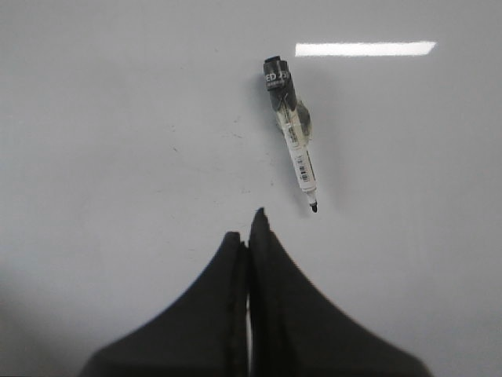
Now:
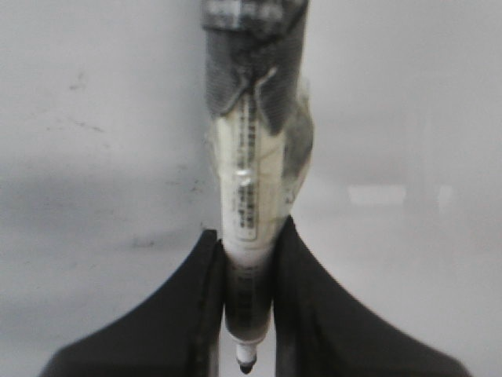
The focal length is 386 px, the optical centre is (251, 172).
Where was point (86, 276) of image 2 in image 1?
[211, 207]
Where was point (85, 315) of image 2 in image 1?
[208, 226]
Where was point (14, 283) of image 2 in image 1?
[180, 210]
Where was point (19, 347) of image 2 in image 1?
[175, 244]
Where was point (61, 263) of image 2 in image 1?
[202, 201]
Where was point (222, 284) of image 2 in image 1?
on the gripper
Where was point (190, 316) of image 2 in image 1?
on the gripper
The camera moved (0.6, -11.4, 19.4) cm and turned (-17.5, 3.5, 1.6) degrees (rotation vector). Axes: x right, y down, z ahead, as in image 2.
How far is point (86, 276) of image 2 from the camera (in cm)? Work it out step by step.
In image 1: (211, 207)
Lens distortion: small
Corrected for the turn = (211, 207) rotated by (17.5, -3.5, -1.6) degrees = (185, 89)
Shift in y = 89 - 276 = -187 px
Pixels from centre = 89 - 172 = -83 px
Depth = (focal length * move down - pixels from centre * move ahead) / shift = (386 * (-11.4) - (-83) * 19.4) / (-187) = (-4400.4 - (-1610.2)) / (-187) = -2790.2 / (-187) = 14.9 cm
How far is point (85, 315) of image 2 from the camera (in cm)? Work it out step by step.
In image 1: (208, 226)
Lens distortion: small
Corrected for the turn = (208, 226) rotated by (17.5, -3.5, -1.6) degrees = (183, 109)
Shift in y = 109 - 315 = -206 px
Pixels from centre = 109 - 172 = -63 px
Depth = (focal length * move down - pixels from centre * move ahead) / shift = (386 * (-11.4) - (-63) * 19.4) / (-206) = (-4400.4 - (-1222.2)) / (-206) = -3178.2 / (-206) = 15.4 cm
